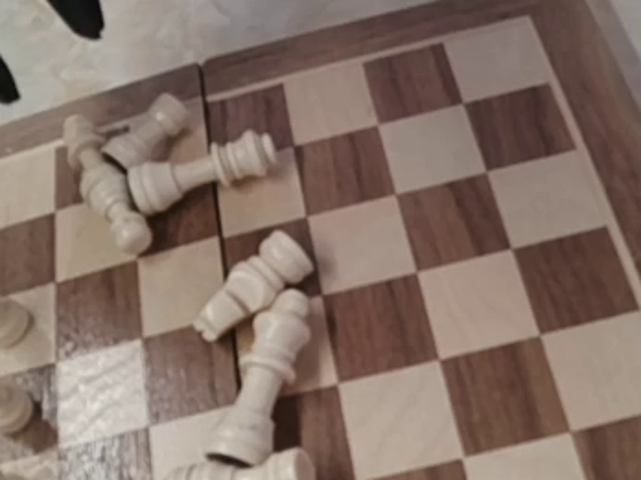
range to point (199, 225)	12.2 in
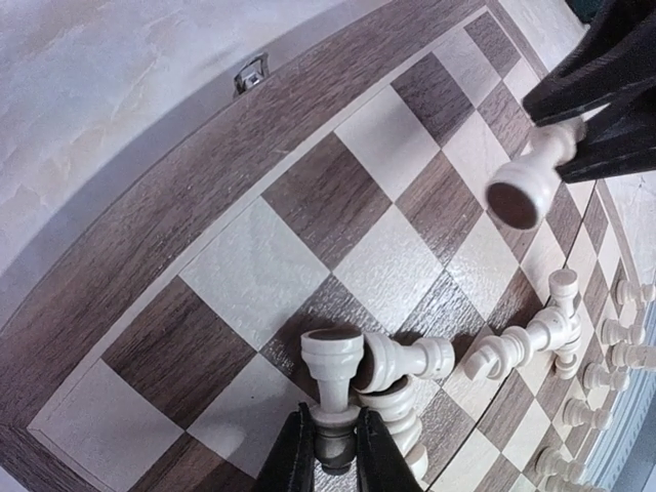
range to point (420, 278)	4.6 in
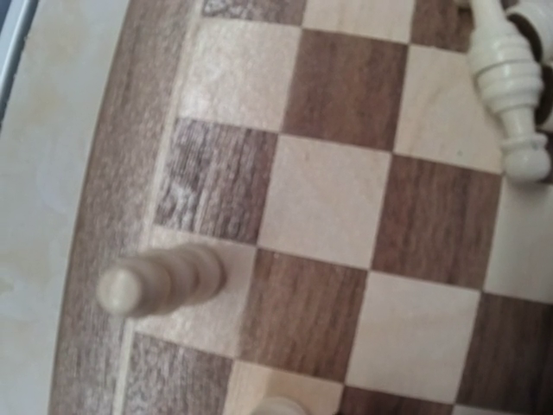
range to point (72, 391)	4.8 in
